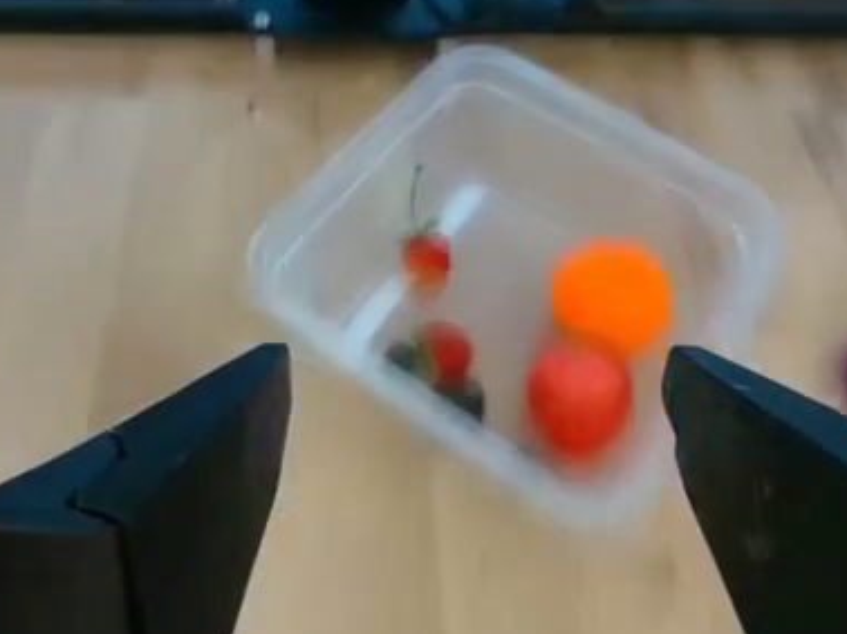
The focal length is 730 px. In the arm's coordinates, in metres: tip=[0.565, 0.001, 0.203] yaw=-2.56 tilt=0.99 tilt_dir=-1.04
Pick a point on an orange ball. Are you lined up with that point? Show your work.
Orange ball: at (612, 292)
Going straight down, the gripper lands at: (409, 628)
Offset right in the picture ≈ 0.081 m
Offset up in the picture ≈ 0.118 m
Picture right, in the arm's axes = (cos(yaw), sin(yaw)) = (cos(-2.56), sin(-2.56)) = (-0.836, -0.549)
Picture up, in the arm's axes = (-sin(yaw), cos(yaw)) = (0.549, -0.836)
Move = offset right * picture right + offset up * picture up = 0.081 * (-0.836, -0.549) + 0.118 * (0.549, -0.836) = (-0.003, -0.143) m
Goal = tip + move = (0.565, 0.001) + (-0.003, -0.143) = (0.562, -0.142) m
Distance to move = sqrt((-0.003)^2 + (-0.143)^2) = 0.143 m
Lined up (within 0.02 m)? 0.143 >= 0.02, so no
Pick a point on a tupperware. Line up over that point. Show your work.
Tupperware: at (680, 178)
Going straight down, the gripper lands at: (409, 628)
Offset right in the picture ≈ 0.109 m
Offset up in the picture ≈ 0.159 m
Picture right, in the arm's axes = (cos(yaw), sin(yaw)) = (cos(-2.56), sin(-2.56)) = (-0.836, -0.549)
Picture up, in the arm's axes = (-sin(yaw), cos(yaw)) = (0.549, -0.836)
Move = offset right * picture right + offset up * picture up = 0.109 * (-0.836, -0.549) + 0.159 * (0.549, -0.836) = (-0.004, -0.193) m
Goal = tip + move = (0.565, 0.001) + (-0.004, -0.193) = (0.561, -0.192) m
Distance to move = sqrt((-0.004)^2 + (-0.193)^2) = 0.193 m
Already lined up (within 0.02 m)? 0.193 >= 0.02, so no
